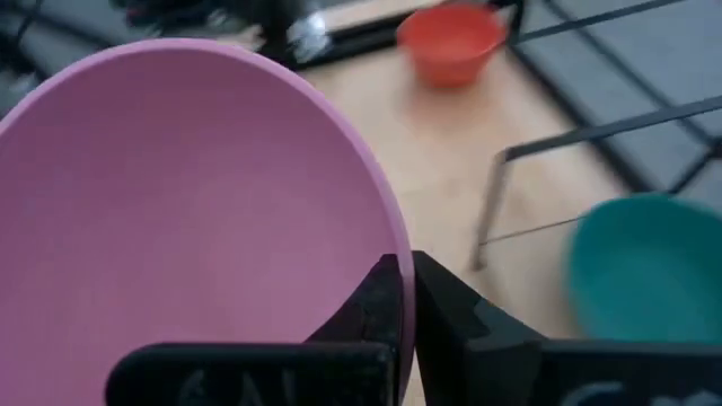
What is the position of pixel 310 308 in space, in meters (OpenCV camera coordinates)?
(-0.019, 0.039, 0.136)

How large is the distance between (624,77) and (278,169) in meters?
2.055

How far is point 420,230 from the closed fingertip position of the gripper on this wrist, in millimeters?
314

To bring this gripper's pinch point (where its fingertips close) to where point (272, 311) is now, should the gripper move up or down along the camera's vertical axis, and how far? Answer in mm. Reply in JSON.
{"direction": "down", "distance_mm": 23}

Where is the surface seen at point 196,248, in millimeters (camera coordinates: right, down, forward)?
(-66, 17, 143)

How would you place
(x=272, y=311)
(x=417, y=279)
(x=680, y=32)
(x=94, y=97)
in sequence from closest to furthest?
(x=417, y=279)
(x=94, y=97)
(x=272, y=311)
(x=680, y=32)

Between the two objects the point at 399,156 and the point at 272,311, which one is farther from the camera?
the point at 399,156

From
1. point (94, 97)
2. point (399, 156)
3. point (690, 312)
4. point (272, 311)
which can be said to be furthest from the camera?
point (399, 156)

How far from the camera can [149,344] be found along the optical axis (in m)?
0.137

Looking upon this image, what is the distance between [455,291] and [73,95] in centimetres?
12.5

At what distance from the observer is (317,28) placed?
0.610m

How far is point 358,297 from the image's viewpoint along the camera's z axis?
75mm

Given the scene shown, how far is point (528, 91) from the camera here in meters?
0.521

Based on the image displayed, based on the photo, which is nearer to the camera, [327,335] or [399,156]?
[327,335]

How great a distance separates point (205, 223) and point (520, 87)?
51.7 cm

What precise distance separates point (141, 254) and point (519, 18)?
668 mm

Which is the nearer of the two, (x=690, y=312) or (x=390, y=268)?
(x=390, y=268)

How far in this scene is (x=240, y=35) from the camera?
0.660 m

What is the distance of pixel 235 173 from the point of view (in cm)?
13.6

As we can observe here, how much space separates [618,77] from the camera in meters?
1.667

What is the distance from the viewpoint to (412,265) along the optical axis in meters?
0.091

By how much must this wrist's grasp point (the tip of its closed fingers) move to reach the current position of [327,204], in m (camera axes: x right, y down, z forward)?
(-0.023, -0.019, 0.019)

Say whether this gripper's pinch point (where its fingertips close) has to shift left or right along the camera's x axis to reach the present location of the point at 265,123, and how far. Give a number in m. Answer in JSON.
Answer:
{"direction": "left", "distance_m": 0.043}

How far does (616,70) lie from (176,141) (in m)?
2.105

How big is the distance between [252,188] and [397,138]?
0.385 m

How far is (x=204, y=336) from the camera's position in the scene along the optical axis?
0.141m

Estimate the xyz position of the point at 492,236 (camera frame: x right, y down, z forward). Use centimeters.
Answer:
(13.2, 3.2, 36.8)
